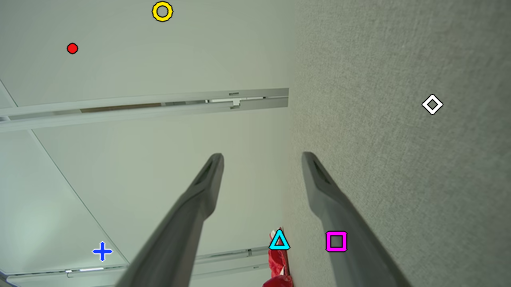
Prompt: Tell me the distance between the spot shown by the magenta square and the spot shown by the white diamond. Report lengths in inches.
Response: 4.2 inches

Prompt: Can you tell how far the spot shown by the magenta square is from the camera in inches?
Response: 2.6 inches

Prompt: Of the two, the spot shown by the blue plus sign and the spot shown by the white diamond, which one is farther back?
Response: The spot shown by the blue plus sign

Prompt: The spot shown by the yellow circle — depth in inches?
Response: 22.4 inches

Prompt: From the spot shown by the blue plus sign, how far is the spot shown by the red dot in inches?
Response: 41.2 inches

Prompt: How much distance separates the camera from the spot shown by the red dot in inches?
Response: 23.2 inches

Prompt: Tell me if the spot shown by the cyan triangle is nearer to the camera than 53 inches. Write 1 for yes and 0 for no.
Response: 1

